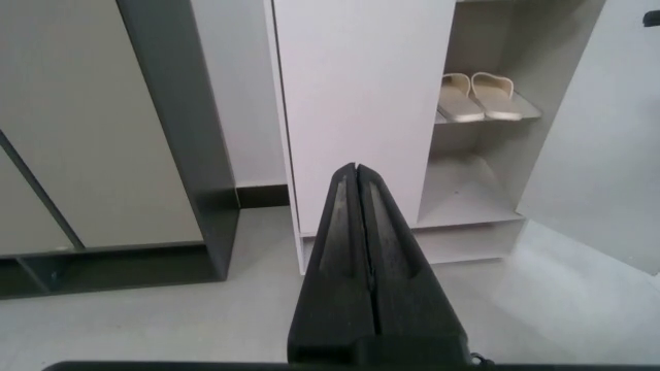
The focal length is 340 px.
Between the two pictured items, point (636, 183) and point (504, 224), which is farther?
point (504, 224)

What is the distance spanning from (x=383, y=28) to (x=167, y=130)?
0.43 meters

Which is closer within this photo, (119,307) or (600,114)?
(600,114)

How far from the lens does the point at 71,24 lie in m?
0.51

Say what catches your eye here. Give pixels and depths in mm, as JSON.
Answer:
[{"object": "floor", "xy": [155, 319], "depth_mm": 787}]

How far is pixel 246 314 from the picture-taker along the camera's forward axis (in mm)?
813

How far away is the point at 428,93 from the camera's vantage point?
24.52 inches

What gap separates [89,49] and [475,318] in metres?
0.95

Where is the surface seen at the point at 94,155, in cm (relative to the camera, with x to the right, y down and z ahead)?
(-45.9, -6.7, 65.0)

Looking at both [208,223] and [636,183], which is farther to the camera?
[208,223]

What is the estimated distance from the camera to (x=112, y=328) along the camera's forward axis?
772 millimetres

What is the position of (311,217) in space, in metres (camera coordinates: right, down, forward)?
(-0.043, 0.066, 0.787)

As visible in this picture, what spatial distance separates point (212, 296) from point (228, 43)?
0.64 metres

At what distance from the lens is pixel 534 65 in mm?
761

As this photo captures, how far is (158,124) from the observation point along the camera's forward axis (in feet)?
2.04

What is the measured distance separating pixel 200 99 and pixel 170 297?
502 millimetres

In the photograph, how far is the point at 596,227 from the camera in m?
0.72

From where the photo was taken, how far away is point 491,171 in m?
0.97
